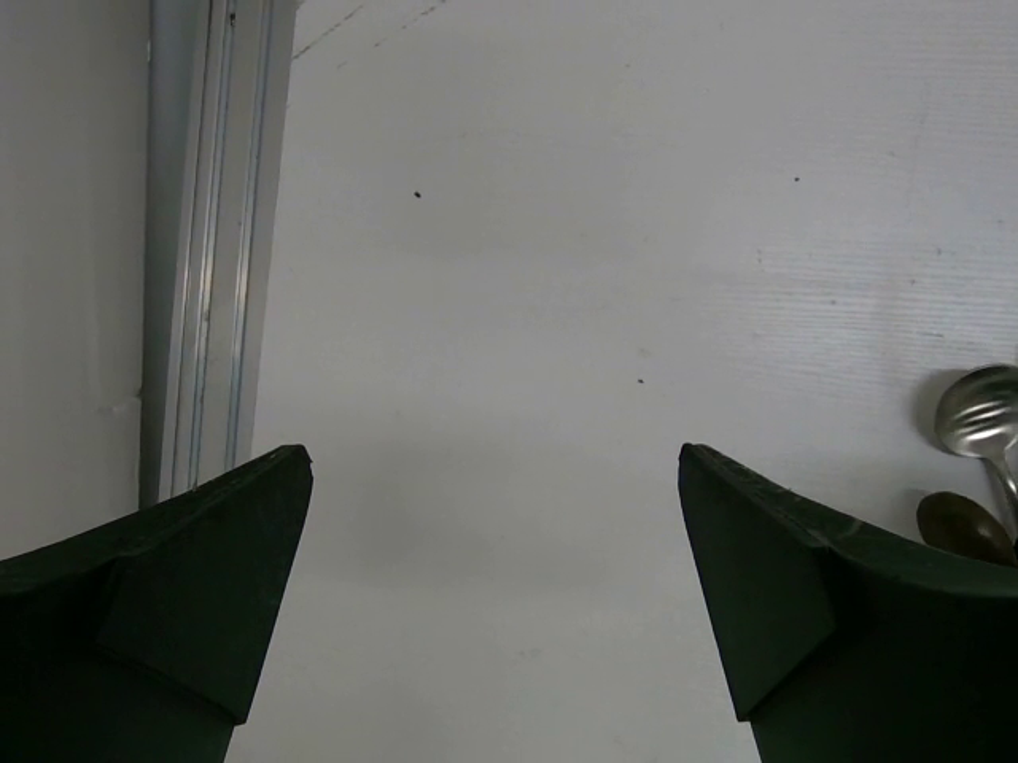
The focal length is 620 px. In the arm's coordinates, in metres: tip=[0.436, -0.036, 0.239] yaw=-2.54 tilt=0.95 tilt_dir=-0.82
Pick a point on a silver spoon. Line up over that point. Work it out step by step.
Silver spoon: at (977, 412)
Spot straight below the gripper: (584, 434)
Error right in the image ≈ 0.194 m
Error up in the image ≈ 0.011 m
Image right, in the arm's axes = (cos(yaw), sin(yaw)) = (cos(-2.54), sin(-2.54)) = (-0.824, -0.566)
Image up, in the arm's axes = (-sin(yaw), cos(yaw)) = (0.566, -0.824)
Move = error right * image right + error up * image up = 0.194 * (-0.824, -0.566) + 0.011 * (0.566, -0.824) = (-0.154, -0.119) m
New position = tip + move = (0.436, -0.036) + (-0.154, -0.119) = (0.282, -0.155) m
Length of the move = sqrt((-0.154)^2 + (-0.119)^2) = 0.195 m
Lined up already (within 0.02 m)? 0.195 >= 0.02, so no
